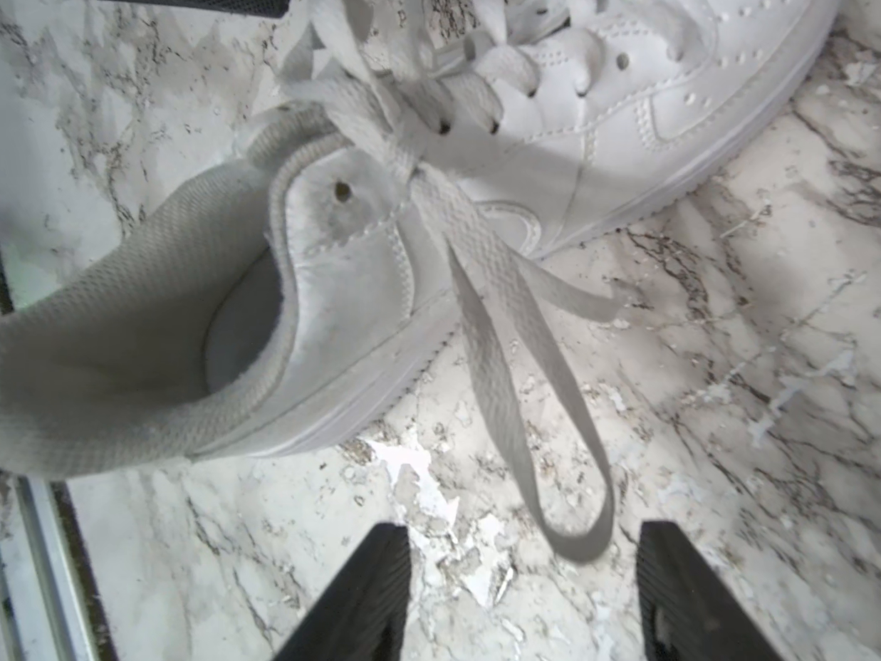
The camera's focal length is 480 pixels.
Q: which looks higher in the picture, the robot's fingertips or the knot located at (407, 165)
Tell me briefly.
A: The knot located at (407, 165) is higher in the picture.
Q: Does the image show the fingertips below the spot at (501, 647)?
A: No.
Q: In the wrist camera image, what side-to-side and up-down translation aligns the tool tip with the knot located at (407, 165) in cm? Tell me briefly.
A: It needs 2.3 cm to the left and 6.3 cm up.
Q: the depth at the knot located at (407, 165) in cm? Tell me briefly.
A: 10.3 cm or so.
